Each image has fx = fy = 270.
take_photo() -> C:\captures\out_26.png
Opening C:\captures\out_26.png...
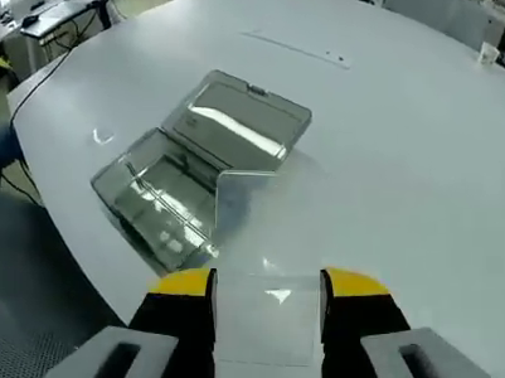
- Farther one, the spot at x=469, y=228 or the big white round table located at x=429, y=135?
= big white round table located at x=429, y=135
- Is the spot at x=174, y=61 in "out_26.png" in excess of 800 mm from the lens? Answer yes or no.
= No
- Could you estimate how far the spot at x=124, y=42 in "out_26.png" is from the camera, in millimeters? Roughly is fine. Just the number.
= 598
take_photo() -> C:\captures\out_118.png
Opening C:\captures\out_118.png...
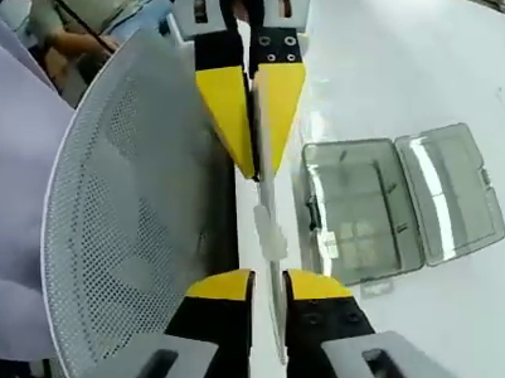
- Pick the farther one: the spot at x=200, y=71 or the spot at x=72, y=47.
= spot at x=72, y=47
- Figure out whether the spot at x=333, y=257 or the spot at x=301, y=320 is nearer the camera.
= spot at x=301, y=320
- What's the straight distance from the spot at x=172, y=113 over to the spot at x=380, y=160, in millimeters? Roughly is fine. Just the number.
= 274
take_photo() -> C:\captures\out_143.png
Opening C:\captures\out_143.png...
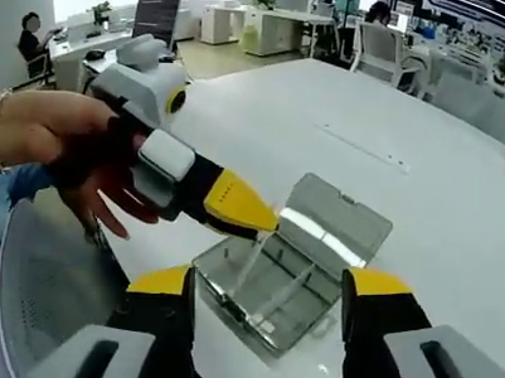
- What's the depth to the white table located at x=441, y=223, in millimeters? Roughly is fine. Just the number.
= 438
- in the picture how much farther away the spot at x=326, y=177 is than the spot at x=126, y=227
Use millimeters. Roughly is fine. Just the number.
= 128
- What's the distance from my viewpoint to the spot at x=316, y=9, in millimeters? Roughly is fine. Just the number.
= 3843
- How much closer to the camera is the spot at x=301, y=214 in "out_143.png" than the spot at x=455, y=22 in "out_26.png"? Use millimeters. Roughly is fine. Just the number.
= 257
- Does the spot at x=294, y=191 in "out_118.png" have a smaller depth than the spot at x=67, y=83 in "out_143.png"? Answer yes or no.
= Yes
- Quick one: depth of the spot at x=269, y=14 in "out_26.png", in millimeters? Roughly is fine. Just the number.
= 674
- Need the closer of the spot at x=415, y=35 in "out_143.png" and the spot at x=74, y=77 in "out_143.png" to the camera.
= spot at x=74, y=77 in "out_143.png"
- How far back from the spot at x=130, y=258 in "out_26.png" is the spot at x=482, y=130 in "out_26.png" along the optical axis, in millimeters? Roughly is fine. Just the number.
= 116
